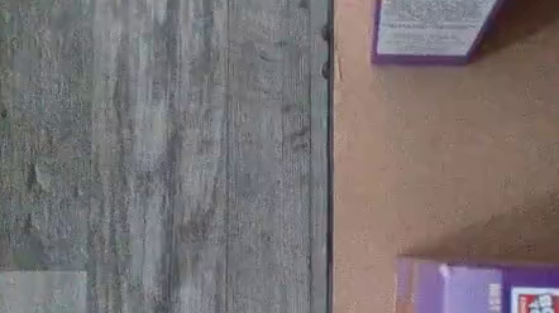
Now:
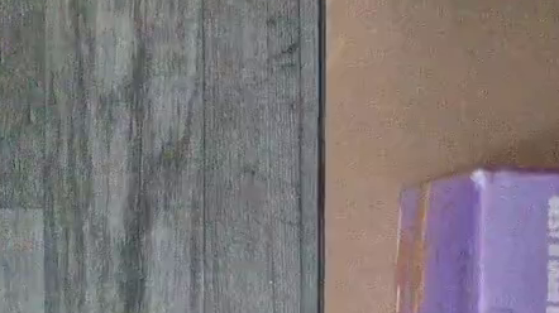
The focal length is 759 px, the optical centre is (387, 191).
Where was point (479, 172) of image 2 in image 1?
[444, 266]
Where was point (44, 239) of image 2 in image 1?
[87, 297]
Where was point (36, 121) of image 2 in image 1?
[82, 195]
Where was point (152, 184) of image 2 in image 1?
[182, 249]
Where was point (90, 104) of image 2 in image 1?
[129, 180]
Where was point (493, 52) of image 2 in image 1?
[474, 140]
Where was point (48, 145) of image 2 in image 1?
[92, 216]
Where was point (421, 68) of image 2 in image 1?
[414, 154]
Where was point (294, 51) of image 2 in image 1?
[305, 133]
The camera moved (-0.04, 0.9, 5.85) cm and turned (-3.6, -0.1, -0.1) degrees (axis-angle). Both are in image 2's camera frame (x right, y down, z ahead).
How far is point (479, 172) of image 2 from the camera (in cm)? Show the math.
Same point in image 1: (444, 266)
Lens distortion: small
With the camera's turn undone = (444, 266) rotated by (3.6, 0.1, 0.1) degrees = (445, 218)
Parallax in y = 218 − 172 = 46 px
Pixels from centre = 218 − 191 = 27 px
Depth = (focal length × move down − pixels from centre × move ahead) ÷ parallax = (759 × 0.9 − 27 × 5.85) ÷ 46 = (683.1 − 157.95) ÷ 46 = 525.15 ÷ 46 = 11.4 cm
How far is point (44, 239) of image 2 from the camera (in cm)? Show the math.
Same point in image 1: (87, 297)
Lens distortion: small
With the camera's turn undone = (87, 297) rotated by (3.6, 0.1, 0.1) degrees = (90, 248)
Parallax in x = 90 − 44 = 46 px
Pixels from centre = 90 − 387 = -297 px
Depth = (focal length × move right − pixels from centre × move ahead) ÷ parallax = (759 × (-0.04) − (-297) × 5.85) ÷ 46 = (-30.36 − (-1737.45)) ÷ 46 = 1707.09 ÷ 46 = 37.1 cm
